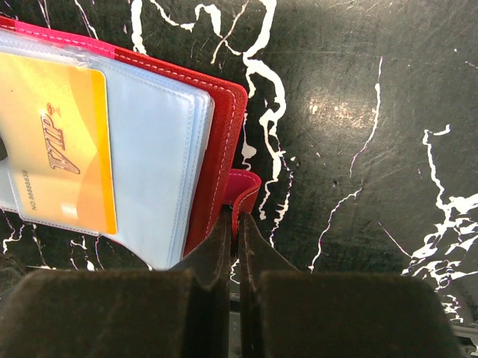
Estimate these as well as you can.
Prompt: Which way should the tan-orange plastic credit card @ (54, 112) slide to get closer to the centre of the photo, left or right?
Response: right

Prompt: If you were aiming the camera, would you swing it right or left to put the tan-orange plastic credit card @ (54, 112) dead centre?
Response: left

